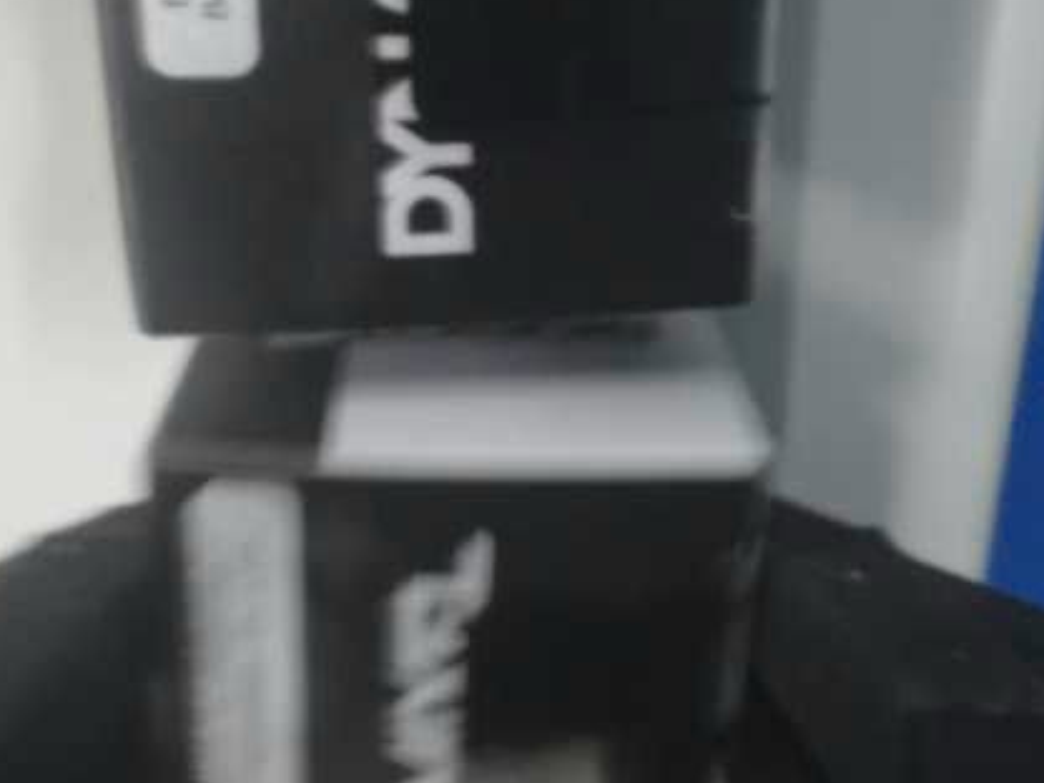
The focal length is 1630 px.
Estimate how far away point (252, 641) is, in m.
0.121
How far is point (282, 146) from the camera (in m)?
0.116
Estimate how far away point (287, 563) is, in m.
0.118
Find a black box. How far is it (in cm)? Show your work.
Position in the image: (422, 91)
Endpoints: (111, 96), (764, 96)
Size in the image = 764 − 111 = 653 px
Real size ≈ 4.7 cm
Distance = focal length × real size ÷ size in the image = 1630 × 4.7 ÷ 653 = 11.7 cm
